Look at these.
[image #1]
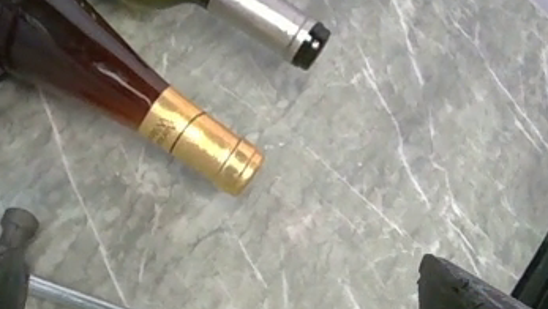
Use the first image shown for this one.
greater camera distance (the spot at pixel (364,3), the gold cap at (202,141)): the spot at pixel (364,3)
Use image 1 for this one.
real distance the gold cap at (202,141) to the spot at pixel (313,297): 11 cm
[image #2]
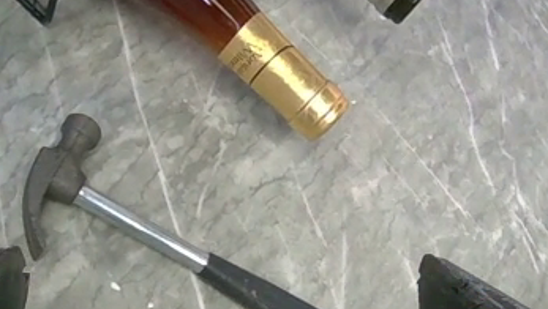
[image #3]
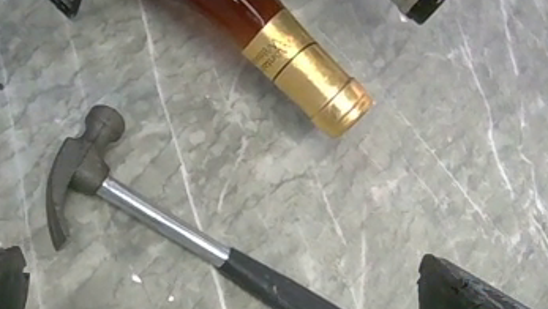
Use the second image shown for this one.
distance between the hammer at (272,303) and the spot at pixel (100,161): 10 cm
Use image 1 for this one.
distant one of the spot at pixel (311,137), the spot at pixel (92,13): the spot at pixel (311,137)
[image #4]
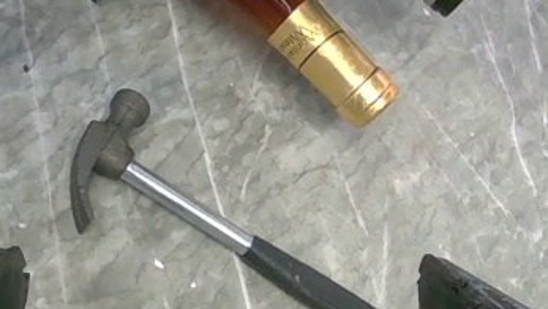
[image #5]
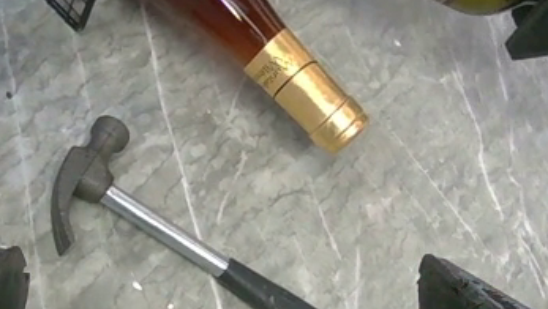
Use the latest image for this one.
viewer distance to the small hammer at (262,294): 31 cm
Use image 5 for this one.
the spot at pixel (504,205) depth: 45 cm
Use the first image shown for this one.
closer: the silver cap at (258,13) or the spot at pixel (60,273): the spot at pixel (60,273)
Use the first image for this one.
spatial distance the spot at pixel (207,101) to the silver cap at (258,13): 7 cm
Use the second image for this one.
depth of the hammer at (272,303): 31 cm
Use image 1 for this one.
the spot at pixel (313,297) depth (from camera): 39 cm
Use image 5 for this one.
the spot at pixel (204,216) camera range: 33 cm
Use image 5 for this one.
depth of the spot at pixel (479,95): 49 cm
